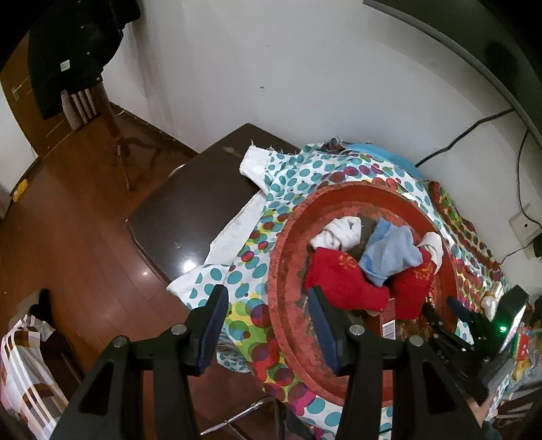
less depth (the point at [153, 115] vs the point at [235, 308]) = point at [235, 308]
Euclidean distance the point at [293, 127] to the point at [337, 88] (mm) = 192
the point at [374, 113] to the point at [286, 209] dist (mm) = 298
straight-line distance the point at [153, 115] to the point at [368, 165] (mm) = 1300
